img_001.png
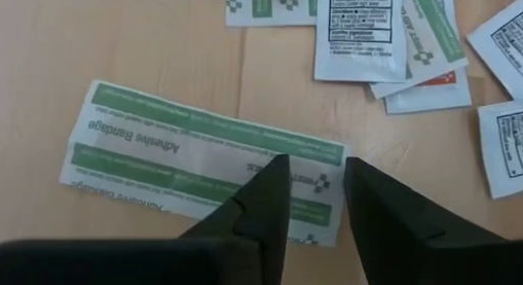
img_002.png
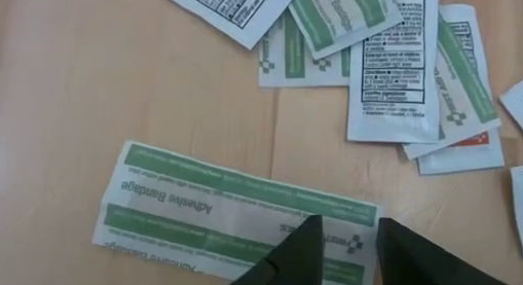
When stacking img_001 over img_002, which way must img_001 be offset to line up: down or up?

down

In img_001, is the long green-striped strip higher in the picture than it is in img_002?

yes

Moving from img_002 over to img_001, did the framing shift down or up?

down

